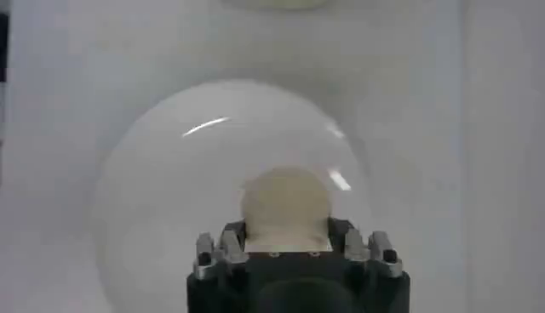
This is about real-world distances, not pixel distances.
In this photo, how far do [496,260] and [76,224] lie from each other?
517mm

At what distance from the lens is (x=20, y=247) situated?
0.27 metres

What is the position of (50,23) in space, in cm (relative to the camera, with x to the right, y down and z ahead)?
(-23.9, -14.6, 29.3)

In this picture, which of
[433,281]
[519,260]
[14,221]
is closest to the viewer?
[14,221]

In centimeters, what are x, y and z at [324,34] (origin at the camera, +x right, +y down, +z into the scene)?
(6.7, -17.0, 37.2)

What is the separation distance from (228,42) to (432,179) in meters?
0.34

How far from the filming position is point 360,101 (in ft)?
1.24

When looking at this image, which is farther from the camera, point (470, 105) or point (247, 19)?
point (470, 105)

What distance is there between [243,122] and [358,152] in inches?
6.23

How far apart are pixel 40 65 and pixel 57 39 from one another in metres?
0.03

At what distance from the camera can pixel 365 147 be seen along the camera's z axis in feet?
1.23

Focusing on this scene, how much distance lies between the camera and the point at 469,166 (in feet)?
1.35

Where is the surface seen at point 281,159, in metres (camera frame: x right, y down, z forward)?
(0.009, -0.001, 0.340)

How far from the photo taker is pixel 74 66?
29.5 centimetres

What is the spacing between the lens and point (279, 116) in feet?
1.09

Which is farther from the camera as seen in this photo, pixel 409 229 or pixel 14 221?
pixel 409 229

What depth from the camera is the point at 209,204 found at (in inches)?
12.50

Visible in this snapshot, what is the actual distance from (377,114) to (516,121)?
6.79 inches

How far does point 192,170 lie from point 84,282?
0.16 m

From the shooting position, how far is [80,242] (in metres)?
0.28

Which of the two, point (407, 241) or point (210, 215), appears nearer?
point (210, 215)

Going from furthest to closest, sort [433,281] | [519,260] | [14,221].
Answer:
[433,281], [519,260], [14,221]

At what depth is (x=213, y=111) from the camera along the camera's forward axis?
31.4 centimetres
